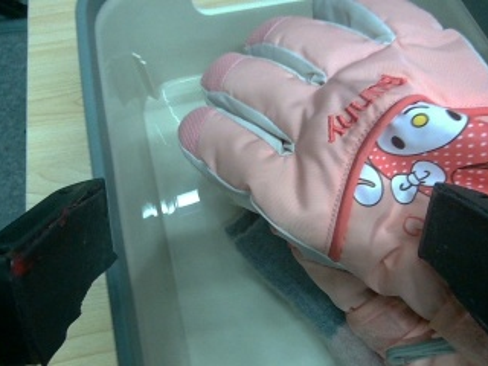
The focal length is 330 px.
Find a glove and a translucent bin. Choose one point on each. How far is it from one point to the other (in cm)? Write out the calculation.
Glove: at (359, 113), depth ≈ 10.5 cm
Translucent bin: at (200, 314), depth ≈ 18.1 cm
Offset across the image ≈ 11.1 cm
Depth offset = 18.1 − 10.5 = 7.6 cm
Straight-line distance = √(offset across the image² + depth offset²) = √(11.1² + 7.6²) = 13.5 cm
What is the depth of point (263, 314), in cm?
18.2
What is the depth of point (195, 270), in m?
0.189
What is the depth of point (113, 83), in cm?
16.0
